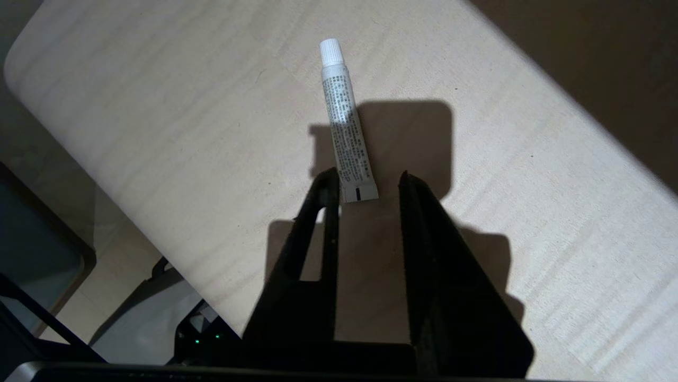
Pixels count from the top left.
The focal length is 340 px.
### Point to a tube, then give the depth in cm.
x=347, y=122, 15.8 centimetres

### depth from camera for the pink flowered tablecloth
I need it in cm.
I can't find the pink flowered tablecloth in this picture.

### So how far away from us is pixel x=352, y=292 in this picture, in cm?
16.6 centimetres

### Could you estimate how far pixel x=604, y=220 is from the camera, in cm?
14.9 centimetres

